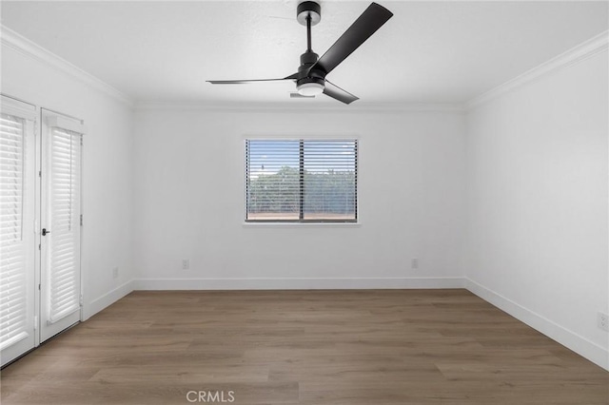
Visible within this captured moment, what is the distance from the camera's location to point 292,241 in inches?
161

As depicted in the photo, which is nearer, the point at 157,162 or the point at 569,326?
the point at 569,326

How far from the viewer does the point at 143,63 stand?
2.74 meters

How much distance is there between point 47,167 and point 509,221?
4.57m

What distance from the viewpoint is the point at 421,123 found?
13.4ft

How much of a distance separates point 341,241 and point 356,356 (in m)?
1.83

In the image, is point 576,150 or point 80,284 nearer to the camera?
point 576,150

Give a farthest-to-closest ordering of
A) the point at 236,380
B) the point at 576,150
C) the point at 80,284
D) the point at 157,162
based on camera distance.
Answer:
the point at 157,162 > the point at 80,284 > the point at 576,150 > the point at 236,380

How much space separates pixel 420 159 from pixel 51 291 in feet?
14.1

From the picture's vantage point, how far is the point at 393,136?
13.4 ft

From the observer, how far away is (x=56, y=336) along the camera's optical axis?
2727 millimetres

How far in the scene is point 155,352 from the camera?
2.47m

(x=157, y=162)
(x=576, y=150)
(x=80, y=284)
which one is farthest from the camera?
(x=157, y=162)

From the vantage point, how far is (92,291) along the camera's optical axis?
3223 millimetres

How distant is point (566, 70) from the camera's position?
102 inches

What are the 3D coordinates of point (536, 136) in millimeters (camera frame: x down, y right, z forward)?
(-647, 2268, 2930)

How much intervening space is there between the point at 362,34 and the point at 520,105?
8.06ft

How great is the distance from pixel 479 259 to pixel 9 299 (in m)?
4.74

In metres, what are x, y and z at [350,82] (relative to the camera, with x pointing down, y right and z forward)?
(-1.28, 0.49, 3.20)

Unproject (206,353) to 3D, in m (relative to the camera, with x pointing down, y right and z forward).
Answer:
(1.24, -0.80, 2.46)

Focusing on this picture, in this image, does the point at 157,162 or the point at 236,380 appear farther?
the point at 157,162

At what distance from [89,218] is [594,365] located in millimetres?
4708

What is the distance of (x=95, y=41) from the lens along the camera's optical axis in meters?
2.33
